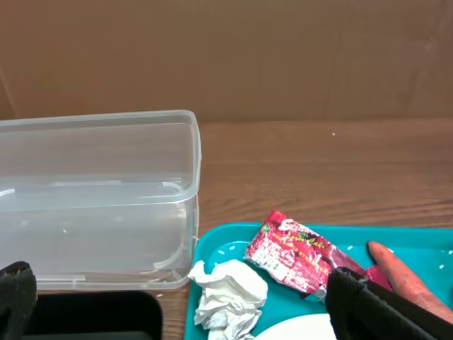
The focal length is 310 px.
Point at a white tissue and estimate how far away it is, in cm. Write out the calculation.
Pixel: (234, 287)
Edge pixels: (200, 299), (265, 299)
Apparent size = 265 − 200 = 65 px
Actual size ≈ 5.1 cm
Distance = focal length × actual size ÷ apparent size = 310 × 5.1 ÷ 65 = 24.3 cm
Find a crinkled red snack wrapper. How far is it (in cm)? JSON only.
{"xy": [289, 249], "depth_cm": 29.2}
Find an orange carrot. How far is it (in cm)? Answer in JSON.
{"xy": [409, 286], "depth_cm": 24.8}
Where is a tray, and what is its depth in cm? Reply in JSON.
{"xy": [436, 250], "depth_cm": 30.2}
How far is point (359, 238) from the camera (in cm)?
31.4
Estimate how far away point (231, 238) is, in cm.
33.0
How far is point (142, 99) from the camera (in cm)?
62.0
